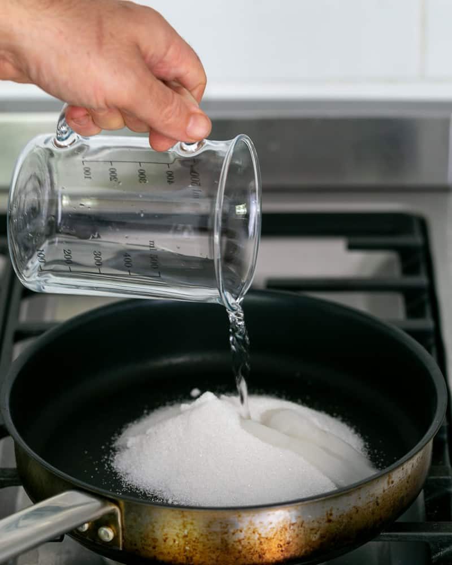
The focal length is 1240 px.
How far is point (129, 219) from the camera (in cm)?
65.2
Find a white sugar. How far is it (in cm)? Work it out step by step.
Position in the image: (238, 453)
Edge pixels: (113, 455), (362, 453)
Apparent size = √((362 - 113)² + (455 - 453)²) = 249 px
Physical size ≈ 12.9 cm
Distance from the camera = focal length × physical size / apparent size = 1240 × 12.9 / 249 = 64.2 cm
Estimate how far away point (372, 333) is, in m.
0.718
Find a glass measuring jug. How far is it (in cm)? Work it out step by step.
Position in the image: (135, 216)
Edge pixels: (8, 211), (259, 225)
Apparent size = √((259 - 8)² + (225 - 211)²) = 251 px
Physical size ≈ 13.2 cm
Distance from the camera = focal length × physical size / apparent size = 1240 × 13.2 / 251 = 65.2 cm
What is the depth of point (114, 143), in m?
0.667
